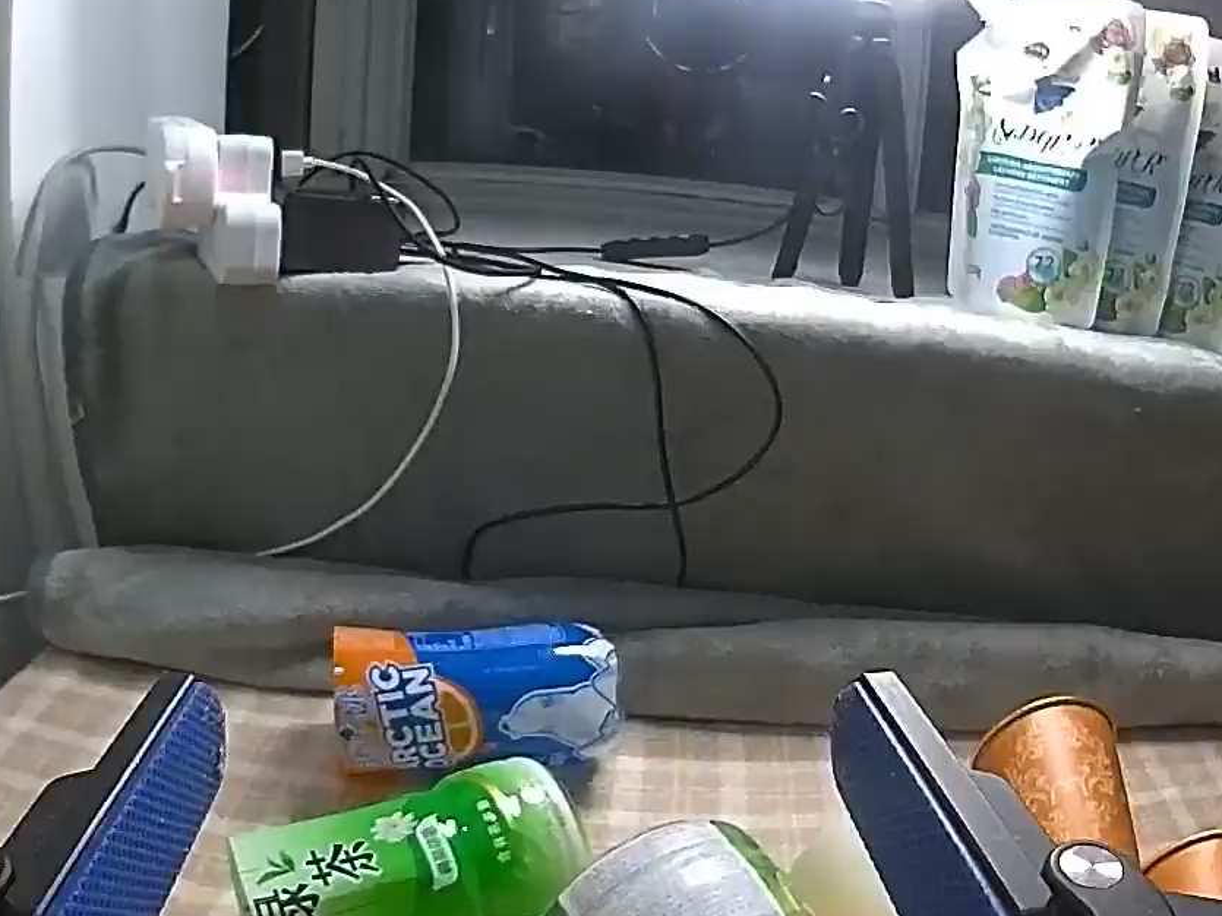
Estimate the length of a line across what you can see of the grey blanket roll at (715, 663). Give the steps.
Actual size ≈ 6.3 cm
Edges: (712, 718), (719, 592)
Size in pixels = √((719 − 712)² + (718 − 592)²) = 126 px
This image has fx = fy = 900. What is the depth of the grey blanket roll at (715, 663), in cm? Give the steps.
Depth = focal length × actual size / size in pixels = 900 × 6.3 / 126 = 45.0 cm
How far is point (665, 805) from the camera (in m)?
0.37
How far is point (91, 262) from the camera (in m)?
0.45
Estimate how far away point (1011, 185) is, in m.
0.49
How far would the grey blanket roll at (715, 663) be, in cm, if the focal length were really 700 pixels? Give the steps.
Depth = focal length × actual size / size in pixels = 700 × 6.3 / 126 = 35.0 cm
